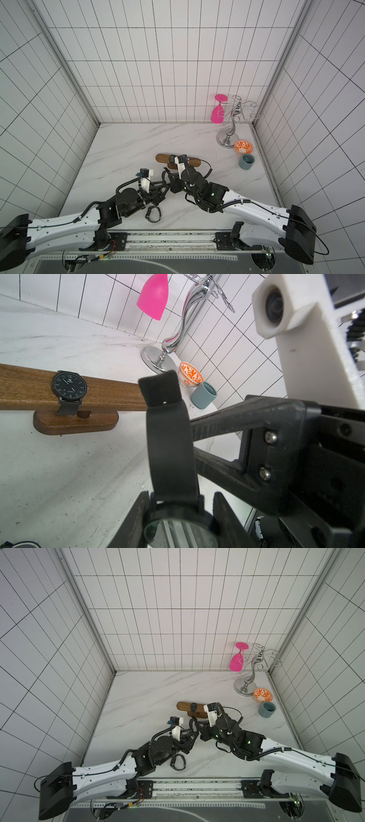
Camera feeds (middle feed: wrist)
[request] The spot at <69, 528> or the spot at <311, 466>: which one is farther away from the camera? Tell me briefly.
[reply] It's the spot at <69, 528>.
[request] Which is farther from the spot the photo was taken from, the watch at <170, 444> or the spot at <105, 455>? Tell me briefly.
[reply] Probably the spot at <105, 455>.
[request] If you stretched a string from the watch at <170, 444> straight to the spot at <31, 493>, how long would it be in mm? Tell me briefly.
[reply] Approximately 228mm.
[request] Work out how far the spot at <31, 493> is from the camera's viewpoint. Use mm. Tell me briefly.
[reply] About 184mm.
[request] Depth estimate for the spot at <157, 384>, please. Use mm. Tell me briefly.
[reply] About 77mm.
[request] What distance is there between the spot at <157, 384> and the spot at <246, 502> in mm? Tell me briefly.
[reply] Somewhere around 86mm.
